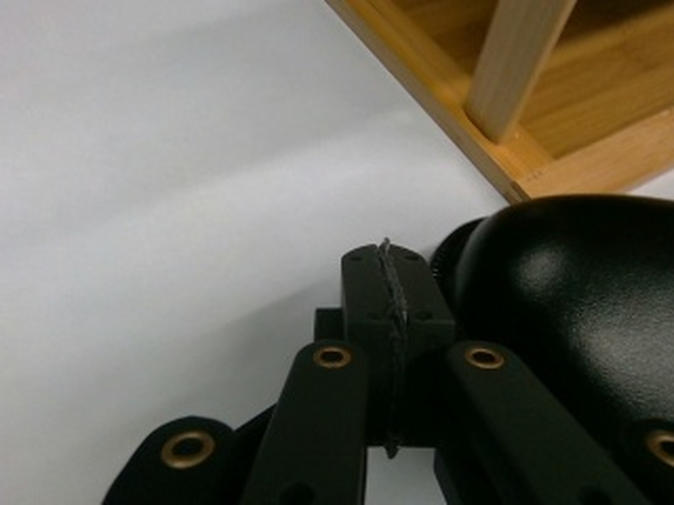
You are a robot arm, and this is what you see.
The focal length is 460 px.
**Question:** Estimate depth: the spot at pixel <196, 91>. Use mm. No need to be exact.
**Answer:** 188mm

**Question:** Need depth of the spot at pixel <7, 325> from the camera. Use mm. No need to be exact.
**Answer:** 139mm

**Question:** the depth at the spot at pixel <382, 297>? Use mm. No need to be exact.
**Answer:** 86mm

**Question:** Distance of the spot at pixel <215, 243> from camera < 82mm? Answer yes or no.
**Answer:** no

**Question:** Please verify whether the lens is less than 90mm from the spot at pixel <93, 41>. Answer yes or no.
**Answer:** no

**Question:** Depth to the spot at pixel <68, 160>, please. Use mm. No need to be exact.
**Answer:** 169mm

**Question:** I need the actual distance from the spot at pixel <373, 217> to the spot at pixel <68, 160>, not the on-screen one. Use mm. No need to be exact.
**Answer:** 115mm

